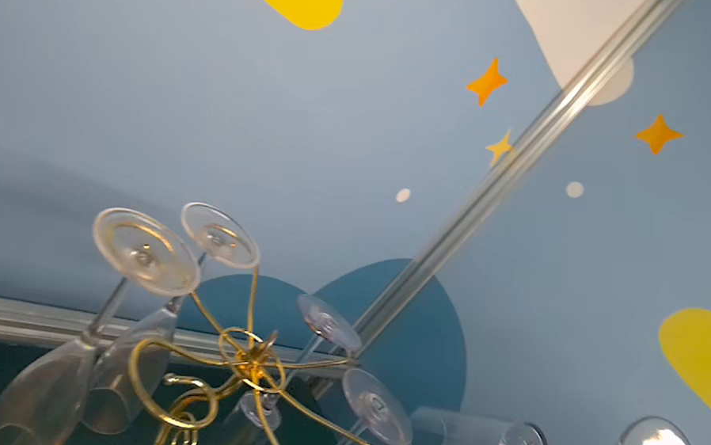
1. Depth check: is the spot at pixel (476, 393) in front of the spot at pixel (682, 424) from the camera's point of view?
Options: Yes | No
No
2. Say the depth of the spot at pixel (639, 36).
Options: 546 mm | 826 mm
826 mm
3. Find the depth of the spot at pixel (473, 223).
Options: 552 mm | 917 mm | 1523 mm
917 mm
4. Tell me the distance from the camera to the spot at pixel (248, 100).
Options: 589 mm | 1289 mm
589 mm
5. What distance is the spot at pixel (404, 52) from the camera at?
Options: 1343 mm | 656 mm | 320 mm | 157 mm
656 mm
